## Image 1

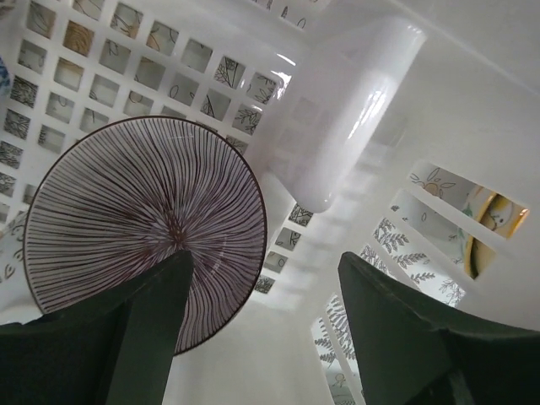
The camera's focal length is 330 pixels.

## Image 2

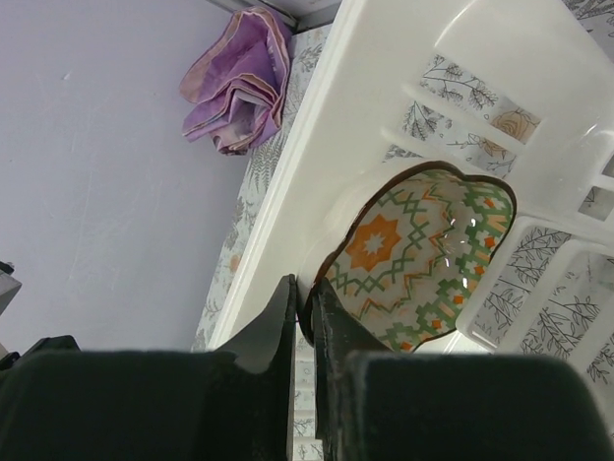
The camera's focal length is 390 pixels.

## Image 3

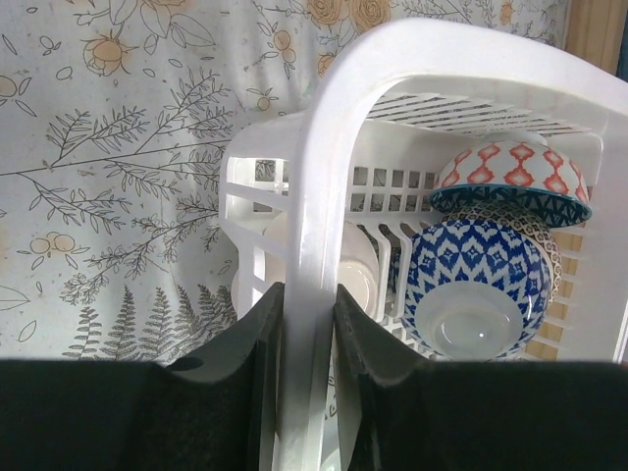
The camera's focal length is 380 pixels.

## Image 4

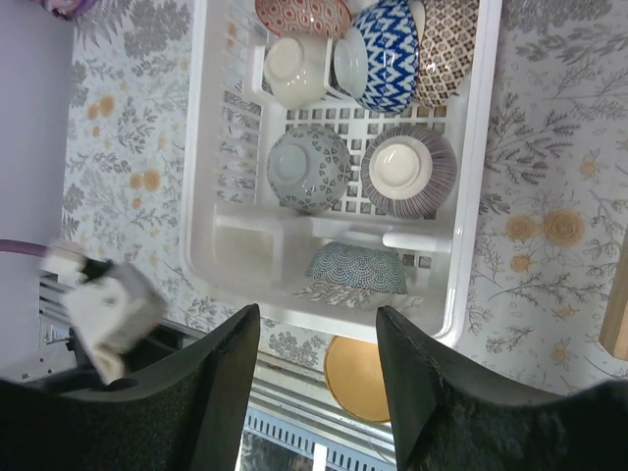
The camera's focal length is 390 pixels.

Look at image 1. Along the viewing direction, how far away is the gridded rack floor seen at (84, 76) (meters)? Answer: 0.18 m.
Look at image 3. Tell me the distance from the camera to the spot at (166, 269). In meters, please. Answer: 0.23 m.
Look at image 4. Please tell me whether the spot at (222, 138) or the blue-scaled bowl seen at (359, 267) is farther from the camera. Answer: The spot at (222, 138).
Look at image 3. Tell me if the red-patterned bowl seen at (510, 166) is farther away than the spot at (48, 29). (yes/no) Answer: Yes.
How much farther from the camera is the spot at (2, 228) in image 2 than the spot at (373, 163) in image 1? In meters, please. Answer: 0.35 m.
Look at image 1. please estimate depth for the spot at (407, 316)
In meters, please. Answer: 0.07 m.
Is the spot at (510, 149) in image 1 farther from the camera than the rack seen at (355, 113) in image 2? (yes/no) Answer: No.
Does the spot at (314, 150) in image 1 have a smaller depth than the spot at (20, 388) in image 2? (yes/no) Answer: No.
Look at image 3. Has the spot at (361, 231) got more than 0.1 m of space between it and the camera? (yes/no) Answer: Yes.
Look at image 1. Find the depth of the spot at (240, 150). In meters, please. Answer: 0.20 m.
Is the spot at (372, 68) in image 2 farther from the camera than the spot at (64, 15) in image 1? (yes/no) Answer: No.
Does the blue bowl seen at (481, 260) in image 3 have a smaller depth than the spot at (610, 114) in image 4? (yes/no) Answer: Yes.
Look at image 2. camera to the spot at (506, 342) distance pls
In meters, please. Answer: 0.21 m.
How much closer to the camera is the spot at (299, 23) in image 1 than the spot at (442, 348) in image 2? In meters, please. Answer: 0.05 m.
